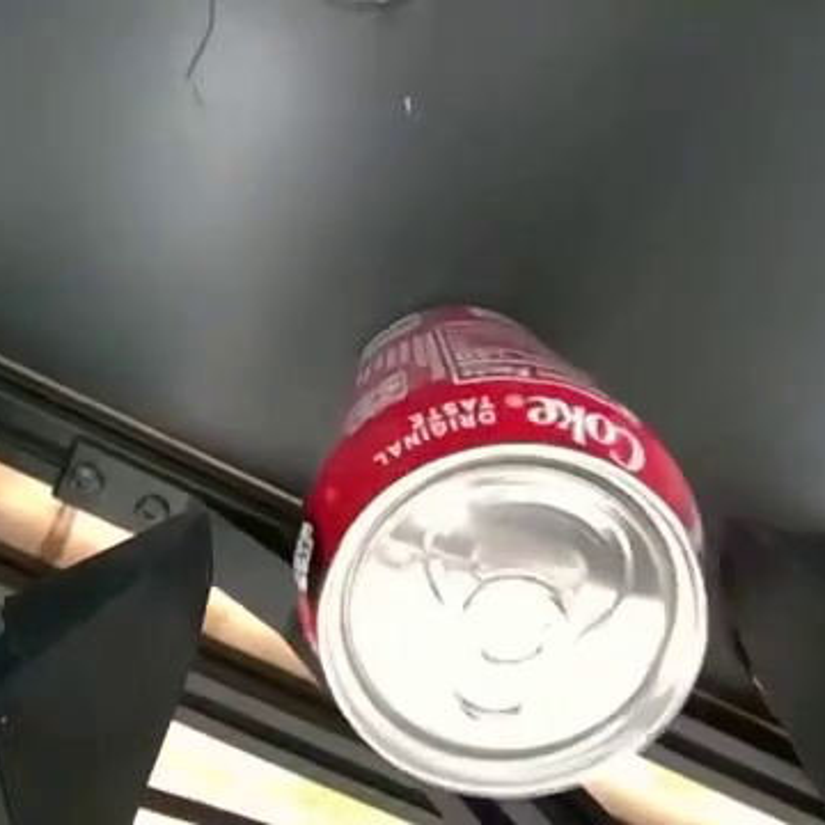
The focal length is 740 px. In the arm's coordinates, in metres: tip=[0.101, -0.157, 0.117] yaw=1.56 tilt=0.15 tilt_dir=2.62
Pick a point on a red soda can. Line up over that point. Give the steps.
Red soda can: at (503, 571)
Where the gripper would land: (465, 549)
Error right in the image ≈ 0.004 m
Error up in the image ≈ 0.000 m
Image right, in the arm's axes = (cos(yaw), sin(yaw)) = (cos(1.56), sin(1.56)) = (0.011, 1.000)
Image up, in the arm's axes = (-sin(yaw), cos(yaw)) = (-1.000, 0.011)
Move = error right * image right + error up * image up = 0.004 * (0.011, 1.000) + 0.000 * (-1.000, 0.011) = (0.000, 0.004) m
Goal = tip + move = (0.101, -0.157) + (0.000, 0.004) = (0.101, -0.153) m
Distance to move = sqrt(0.000^2 + 0.004^2) = 0.004 m
Lined up already (within 0.02 m)? 0.004 < 0.02, so yes
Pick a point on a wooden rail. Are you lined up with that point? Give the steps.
Wooden rail: at (1, 496)
Where the gripper would land: (465, 549)
Error right in the image ≈ -0.124 m
Error up in the image ≈ -0.028 m, after correcting for the viewing angle (in raw pixels, the point is above the landing spot)
Image right, in the arm's axes = (cos(yaw), sin(yaw)) = (cos(1.56), sin(1.56)) = (0.011, 1.000)
Image up, in the arm's axes = (-sin(yaw), cos(yaw)) = (-1.000, 0.011)
Move = error right * image right + error up * image up = -0.124 * (0.011, 1.000) + (-0.028) * (-1.000, 0.011) = (0.027, -0.124) m
Goal = tip + move = (0.101, -0.157) + (0.027, -0.124) = (0.128, -0.281) m
Distance to move = sqrt(0.027^2 + (-0.124)^2) = 0.127 m
Lined up (within 0.02 m)? 0.127 >= 0.02, so no
